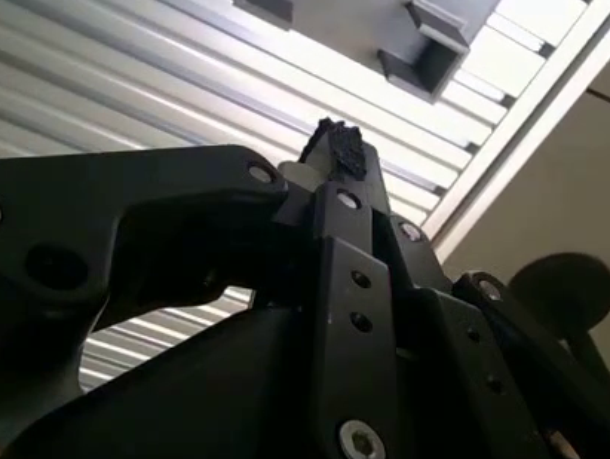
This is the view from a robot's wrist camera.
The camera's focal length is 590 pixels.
how far away is the surface at [529, 291] from the camera in this shot
Use a full sentence.
The camera sees the surface at [529, 291] at a depth of 155.2 cm.
how far away is the surface at [480, 15] from the camera in this shot
Use a full sentence.
The camera sees the surface at [480, 15] at a depth of 33.1 cm.
how far away is the surface at [227, 134] from the camera in this shot
Use a full sentence.
The camera sees the surface at [227, 134] at a depth of 38.7 cm.
how far away is the surface at [229, 164] from the camera in this shot
Use a full sentence.
The camera sees the surface at [229, 164] at a depth of 10.6 cm.
